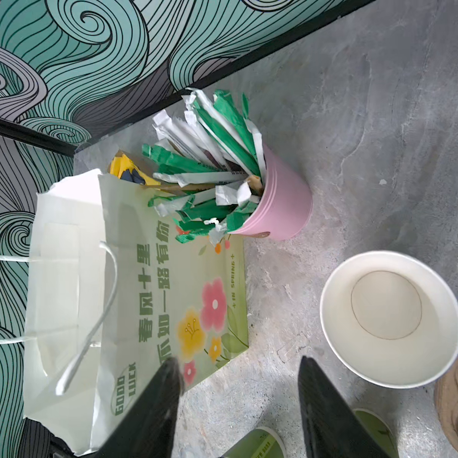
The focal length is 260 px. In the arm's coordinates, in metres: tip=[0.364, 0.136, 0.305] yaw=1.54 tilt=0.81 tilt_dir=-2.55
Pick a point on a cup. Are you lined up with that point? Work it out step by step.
Cup: pixel (388, 307)
Where the gripper would land if lowered vertically: (234, 373)
Error right in the image ≈ 0.046 m
Error up in the image ≈ 0.001 m
Image right, in the arm's axes = (cos(yaw), sin(yaw)) = (cos(1.54), sin(1.54)) = (0.031, 1.000)
Image up, in the arm's axes = (-sin(yaw), cos(yaw)) = (-1.000, 0.031)
Move = error right × image right + error up × image up = 0.046 × (0.031, 1.000) + 0.001 × (-1.000, 0.031) = (0.000, 0.046) m
Target = tip + move = (0.364, 0.136) + (0.000, 0.046) = (0.364, 0.182) m
Distance to move = √(0.000² + 0.046²) = 0.046 m
Lined up (within 0.02 m)? 0.046 ≥ 0.02, so no
